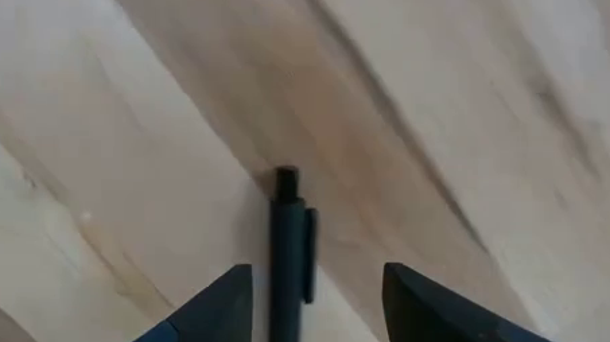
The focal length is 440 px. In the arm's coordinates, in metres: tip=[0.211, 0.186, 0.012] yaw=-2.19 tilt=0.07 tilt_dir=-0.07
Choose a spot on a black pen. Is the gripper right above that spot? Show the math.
Black pen: pixel (287, 306)
Spot straight below the gripper: (318, 249)
Offset right in the picture ≈ -0.009 m
Offset up in the picture ≈ -0.018 m
Picture right, in the arm's axes = (cos(yaw), sin(yaw)) = (cos(-2.19), sin(-2.19)) = (-0.580, -0.814)
Picture up, in the arm's axes = (-sin(yaw), cos(yaw)) = (0.814, -0.580)
Move = offset right · picture right + offset up · picture up = -0.009 · (-0.580, -0.814) + (-0.018) · (0.814, -0.580) = (-0.009, 0.018) m
New position = tip + move = (0.211, 0.186) + (-0.009, 0.018) = (0.202, 0.204) m
Distance to move = √((-0.009)² + 0.018²) = 0.02012 m
Lined up (within 0.02 m)? 0.02012 ≥ 0.02, so no
